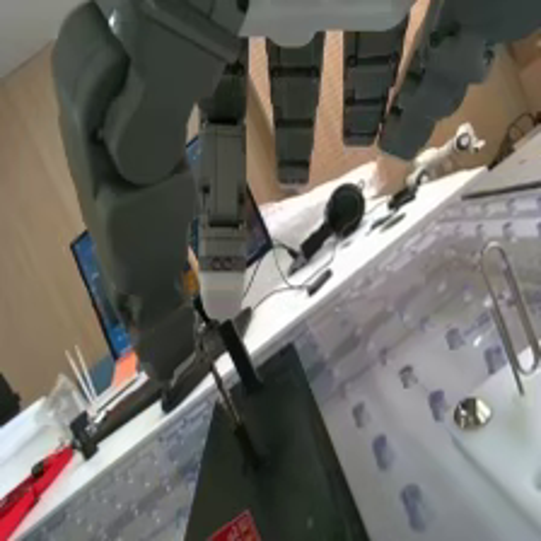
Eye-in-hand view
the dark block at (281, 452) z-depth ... 0.145 meters
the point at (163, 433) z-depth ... 0.297 meters
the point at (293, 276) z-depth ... 0.929 meters
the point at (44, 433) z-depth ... 1.112 meters
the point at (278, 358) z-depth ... 0.243 meters
